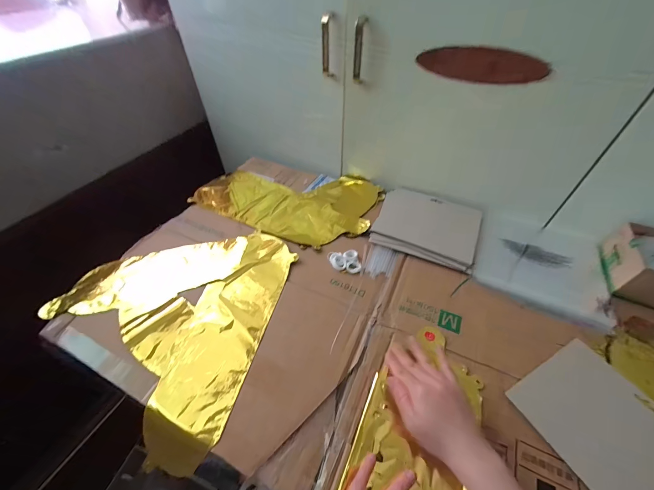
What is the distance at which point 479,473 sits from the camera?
0.275m

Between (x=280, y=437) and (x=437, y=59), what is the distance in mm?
615

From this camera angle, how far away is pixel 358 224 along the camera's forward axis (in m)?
0.586

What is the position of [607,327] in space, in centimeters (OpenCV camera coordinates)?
(43.0, 12.8, 42.9)

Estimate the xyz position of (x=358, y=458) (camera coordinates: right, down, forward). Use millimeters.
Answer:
(38, 254, 332)

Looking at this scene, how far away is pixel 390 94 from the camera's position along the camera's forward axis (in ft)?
2.118

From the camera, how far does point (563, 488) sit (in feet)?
1.025

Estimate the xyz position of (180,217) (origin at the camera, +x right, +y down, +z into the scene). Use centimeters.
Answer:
(-31.3, -5.9, 59.9)

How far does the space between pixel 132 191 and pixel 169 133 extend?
0.401 meters

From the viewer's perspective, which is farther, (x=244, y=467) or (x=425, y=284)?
(x=425, y=284)

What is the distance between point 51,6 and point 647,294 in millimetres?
2053

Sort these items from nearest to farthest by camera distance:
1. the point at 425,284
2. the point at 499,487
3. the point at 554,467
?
the point at 499,487, the point at 554,467, the point at 425,284

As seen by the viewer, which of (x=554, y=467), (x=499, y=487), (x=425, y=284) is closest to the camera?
(x=499, y=487)

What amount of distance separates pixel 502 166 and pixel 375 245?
1.133 ft

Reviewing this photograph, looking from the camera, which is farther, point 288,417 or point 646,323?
point 646,323

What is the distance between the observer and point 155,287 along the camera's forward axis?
0.491 meters

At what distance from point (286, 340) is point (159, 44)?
41.61 inches

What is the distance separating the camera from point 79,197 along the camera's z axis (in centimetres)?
73.8

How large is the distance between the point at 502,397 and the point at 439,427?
0.130 metres

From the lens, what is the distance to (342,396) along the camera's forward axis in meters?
0.378

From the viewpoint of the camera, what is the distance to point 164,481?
0.715m

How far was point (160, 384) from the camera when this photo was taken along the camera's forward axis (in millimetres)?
388

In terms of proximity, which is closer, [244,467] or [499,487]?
[499,487]
